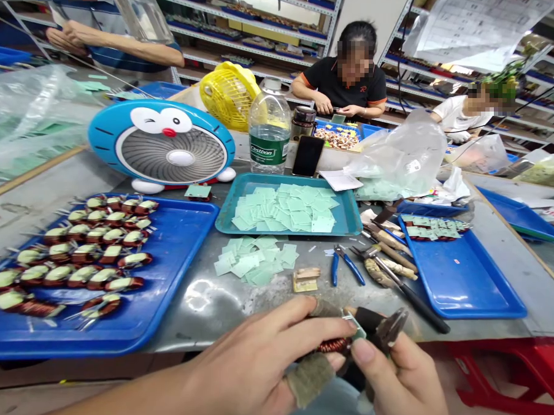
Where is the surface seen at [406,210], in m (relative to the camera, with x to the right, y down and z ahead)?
(0.404, 0.013, 0.534)

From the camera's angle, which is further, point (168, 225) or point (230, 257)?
point (168, 225)

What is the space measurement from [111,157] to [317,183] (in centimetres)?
44.9

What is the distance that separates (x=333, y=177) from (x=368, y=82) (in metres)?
0.911

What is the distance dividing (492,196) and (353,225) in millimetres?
706

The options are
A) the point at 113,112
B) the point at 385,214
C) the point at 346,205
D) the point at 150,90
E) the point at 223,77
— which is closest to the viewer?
the point at 113,112

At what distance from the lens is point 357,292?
39.1cm

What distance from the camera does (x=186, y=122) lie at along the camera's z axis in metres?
0.407

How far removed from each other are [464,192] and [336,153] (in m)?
0.453

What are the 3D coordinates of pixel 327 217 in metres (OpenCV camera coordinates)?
(0.133, 0.036, 0.494)

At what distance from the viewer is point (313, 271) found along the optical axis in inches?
14.58

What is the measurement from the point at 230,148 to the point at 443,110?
4.494 feet

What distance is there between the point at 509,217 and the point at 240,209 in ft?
3.292

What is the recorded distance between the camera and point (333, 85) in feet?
3.268

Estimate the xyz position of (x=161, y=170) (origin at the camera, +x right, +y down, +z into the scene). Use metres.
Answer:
(-0.235, -0.107, 0.477)

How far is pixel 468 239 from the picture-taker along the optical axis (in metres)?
0.482

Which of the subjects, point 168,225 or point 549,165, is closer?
point 168,225

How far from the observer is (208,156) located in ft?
1.574

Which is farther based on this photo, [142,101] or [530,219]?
[530,219]

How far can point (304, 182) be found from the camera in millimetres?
589

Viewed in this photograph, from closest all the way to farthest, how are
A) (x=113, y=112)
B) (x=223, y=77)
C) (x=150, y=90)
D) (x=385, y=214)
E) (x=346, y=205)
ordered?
(x=113, y=112) < (x=385, y=214) < (x=346, y=205) < (x=223, y=77) < (x=150, y=90)

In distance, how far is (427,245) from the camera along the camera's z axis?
0.471m

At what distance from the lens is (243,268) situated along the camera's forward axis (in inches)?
16.13
